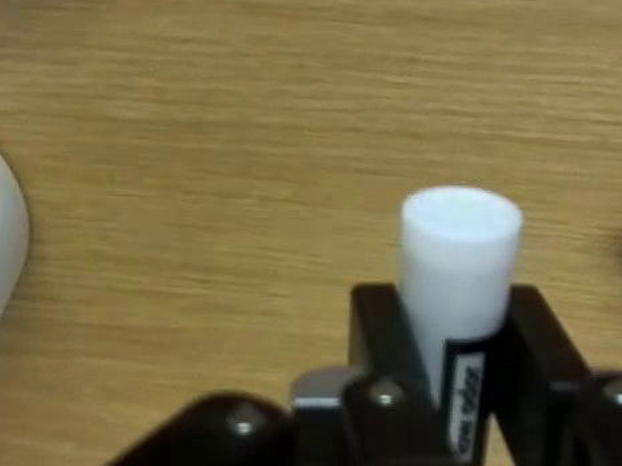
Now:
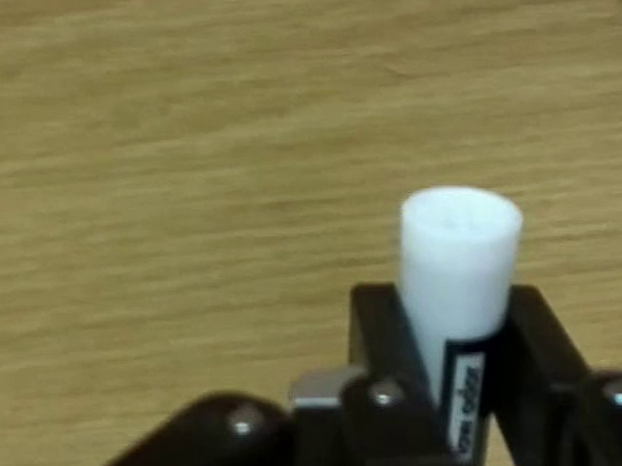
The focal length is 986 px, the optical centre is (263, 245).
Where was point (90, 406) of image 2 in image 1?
[243, 187]
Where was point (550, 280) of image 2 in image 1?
[587, 154]
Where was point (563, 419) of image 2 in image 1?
on the gripper
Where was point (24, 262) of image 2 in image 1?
[227, 69]
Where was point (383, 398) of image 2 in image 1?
on the gripper
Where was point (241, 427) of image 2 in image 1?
on the gripper
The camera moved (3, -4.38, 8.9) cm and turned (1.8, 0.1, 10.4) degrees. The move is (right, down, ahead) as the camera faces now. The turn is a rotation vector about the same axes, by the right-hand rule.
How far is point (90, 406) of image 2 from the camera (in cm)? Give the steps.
Same point in image 1: (243, 187)
Lens distortion: small
Without the rotation = (243, 187) rotated by (-1.8, -0.1, -10.4) degrees = (234, 223)
Disparity in y = 223 - 406 = -183 px
Pixels from centre = 223 - 245 = -22 px
Depth = (focal length * move down - pixels from centre * move ahead) / disparity = (986 * (-4.38) - (-22) * 8.9) / (-183) = (-4318.68 - (-195.8)) / (-183) = -4122.88 / (-183) = 22.5 cm
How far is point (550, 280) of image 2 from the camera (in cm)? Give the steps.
Same point in image 1: (587, 154)
Lens distortion: small
Without the rotation = (587, 154) rotated by (-1.8, -0.1, -10.4) degrees = (565, 128)
Disparity in y = 128 - 280 = -152 px
Pixels from centre = 128 - 245 = -117 px
Depth = (focal length * move down - pixels from centre * move ahead) / disparity = (986 * (-4.38) - (-117) * 8.9) / (-152) = (-4318.68 - (-1041.3)) / (-152) = -3277.38 / (-152) = 21.6 cm
